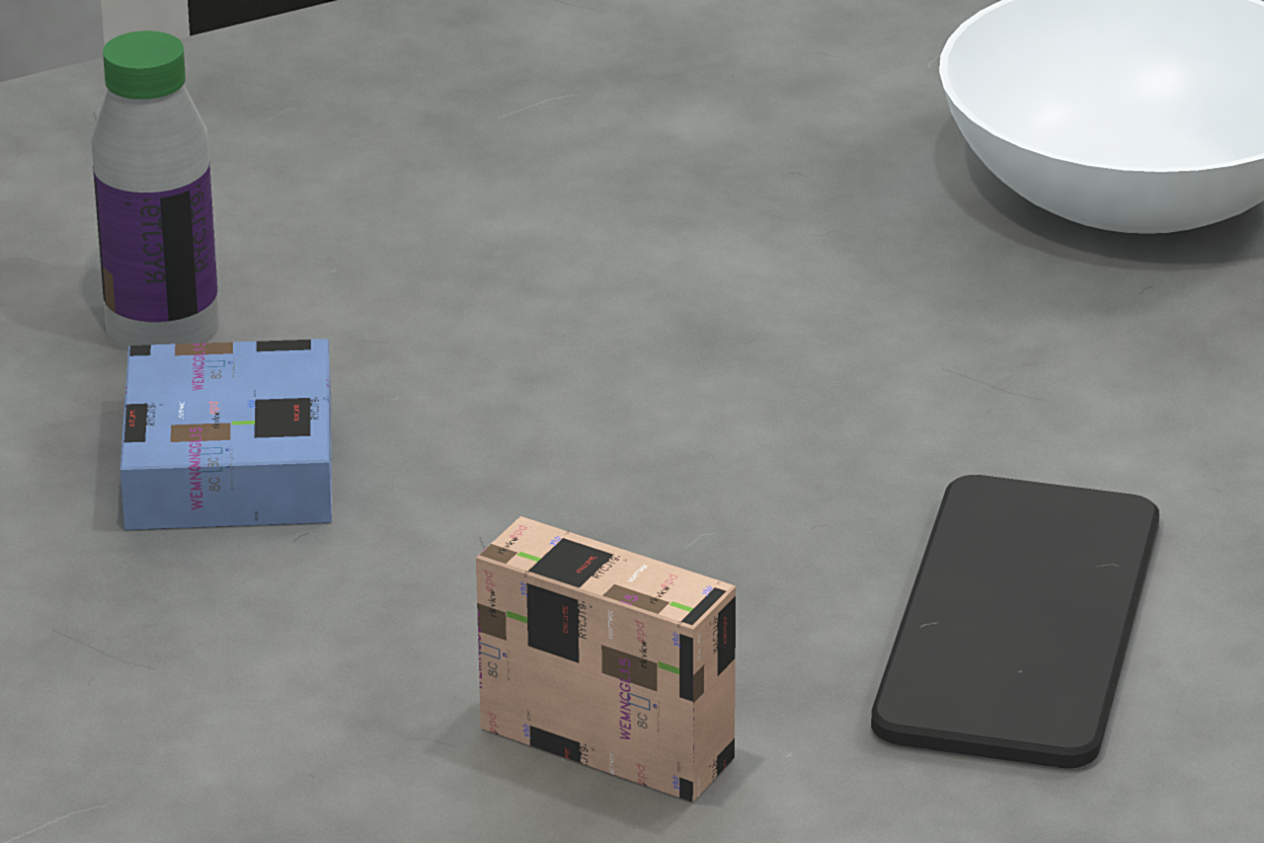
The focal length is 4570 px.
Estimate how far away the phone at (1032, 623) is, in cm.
162.6
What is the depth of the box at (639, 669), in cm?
151.2
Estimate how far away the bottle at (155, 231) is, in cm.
177.0
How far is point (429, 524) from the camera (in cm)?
164.8
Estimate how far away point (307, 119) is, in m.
1.904
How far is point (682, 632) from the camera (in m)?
1.472
